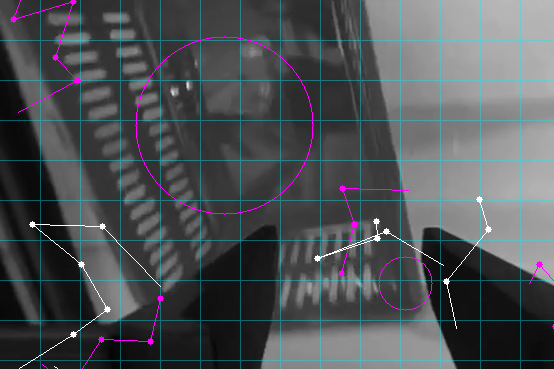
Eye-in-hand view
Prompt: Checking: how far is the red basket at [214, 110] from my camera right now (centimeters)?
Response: 20.4

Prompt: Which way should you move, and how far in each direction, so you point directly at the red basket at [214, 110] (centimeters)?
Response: left: 6.2 and up: 1.7

